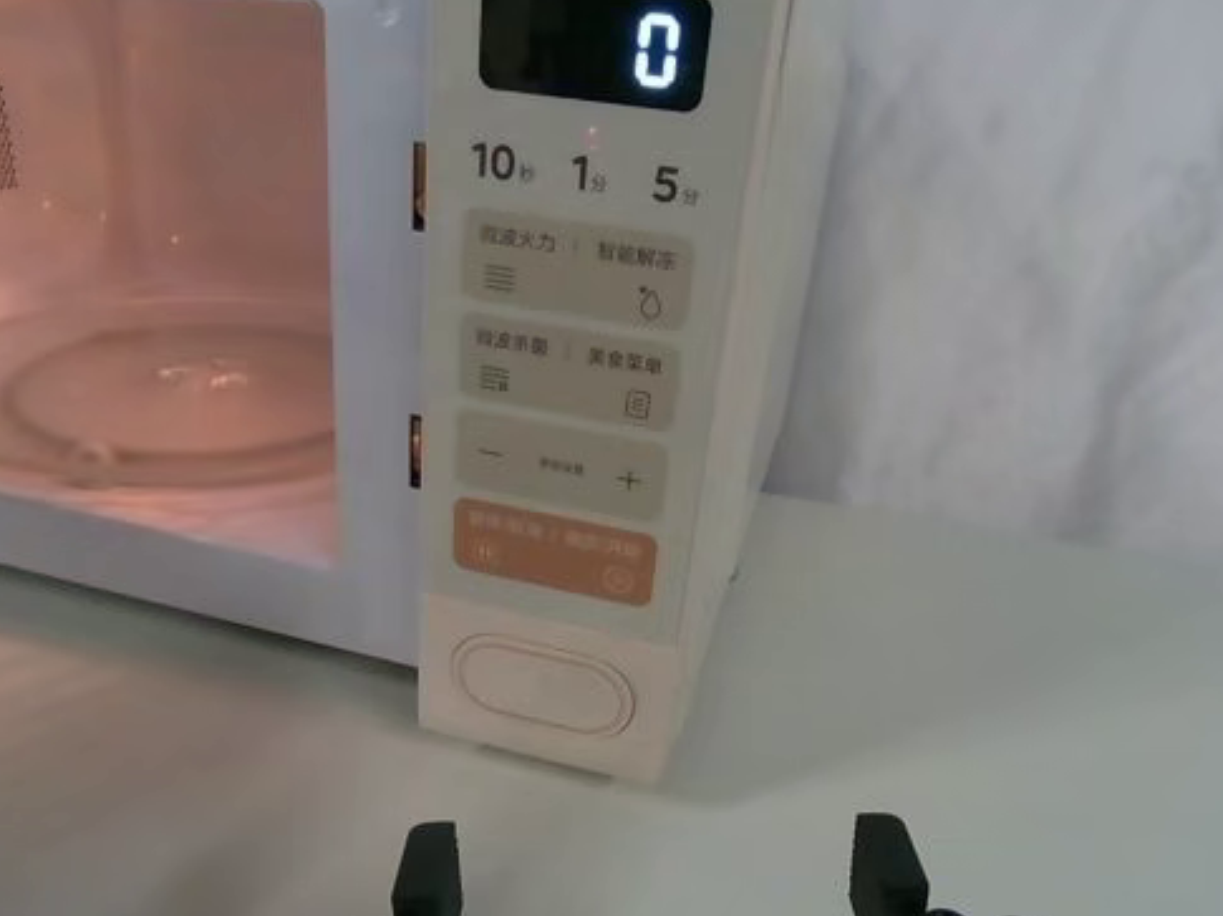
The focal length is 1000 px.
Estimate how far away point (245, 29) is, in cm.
53.8
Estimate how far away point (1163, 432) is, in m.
0.558
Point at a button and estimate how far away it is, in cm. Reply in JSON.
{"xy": [518, 677], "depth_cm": 29.8}
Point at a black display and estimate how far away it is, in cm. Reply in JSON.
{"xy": [556, 39], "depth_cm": 22.1}
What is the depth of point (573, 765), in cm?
30.8
